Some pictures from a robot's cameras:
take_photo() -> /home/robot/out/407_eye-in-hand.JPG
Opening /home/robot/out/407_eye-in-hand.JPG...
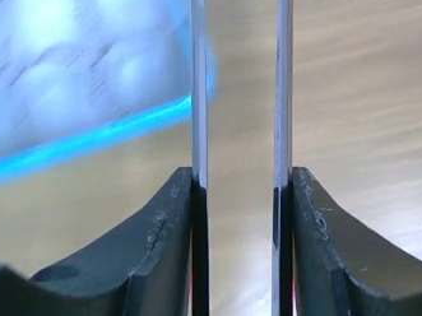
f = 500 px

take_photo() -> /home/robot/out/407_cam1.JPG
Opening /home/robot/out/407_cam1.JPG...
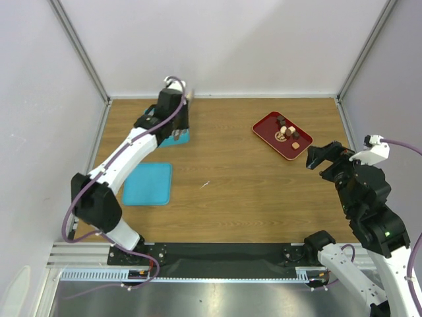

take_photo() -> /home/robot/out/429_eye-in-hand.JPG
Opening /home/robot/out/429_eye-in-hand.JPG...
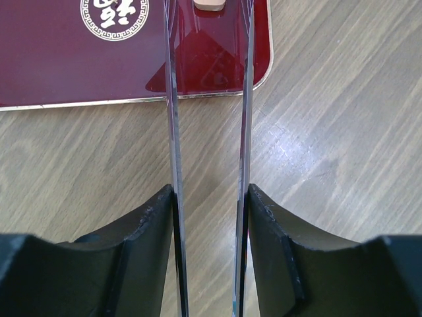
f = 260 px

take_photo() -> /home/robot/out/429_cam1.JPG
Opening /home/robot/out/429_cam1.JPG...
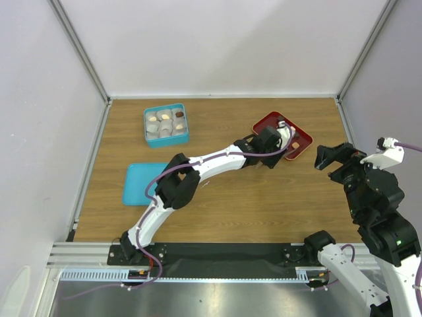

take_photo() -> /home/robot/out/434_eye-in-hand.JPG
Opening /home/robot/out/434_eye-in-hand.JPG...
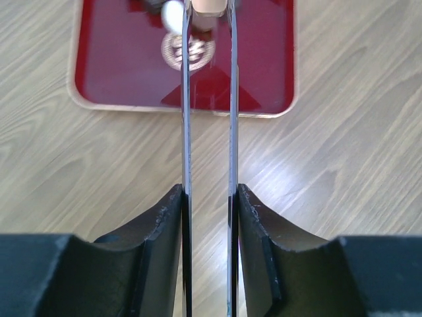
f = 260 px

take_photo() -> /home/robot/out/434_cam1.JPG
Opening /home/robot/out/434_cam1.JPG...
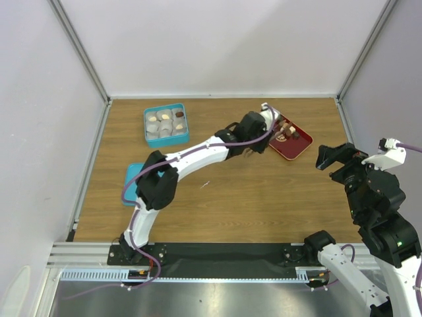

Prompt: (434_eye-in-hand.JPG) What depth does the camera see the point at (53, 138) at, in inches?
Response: 10.8 inches.

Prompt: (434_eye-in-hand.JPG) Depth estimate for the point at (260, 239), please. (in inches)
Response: 3.1 inches.

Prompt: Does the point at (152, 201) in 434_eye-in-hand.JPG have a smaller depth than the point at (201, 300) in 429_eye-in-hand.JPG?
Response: No.

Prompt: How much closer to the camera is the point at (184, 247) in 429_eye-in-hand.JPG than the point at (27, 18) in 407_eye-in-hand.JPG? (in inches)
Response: 5.9 inches.

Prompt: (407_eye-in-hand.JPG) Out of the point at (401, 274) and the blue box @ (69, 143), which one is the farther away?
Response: The blue box @ (69, 143).

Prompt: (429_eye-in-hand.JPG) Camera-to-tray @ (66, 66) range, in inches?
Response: 8.1 inches.

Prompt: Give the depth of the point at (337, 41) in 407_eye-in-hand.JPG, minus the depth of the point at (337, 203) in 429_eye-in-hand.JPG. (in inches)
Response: 6.2 inches.

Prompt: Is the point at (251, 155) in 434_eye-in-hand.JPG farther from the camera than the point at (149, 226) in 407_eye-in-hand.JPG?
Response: Yes.

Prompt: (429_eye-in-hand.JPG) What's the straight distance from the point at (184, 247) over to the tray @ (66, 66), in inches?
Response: 6.8 inches.

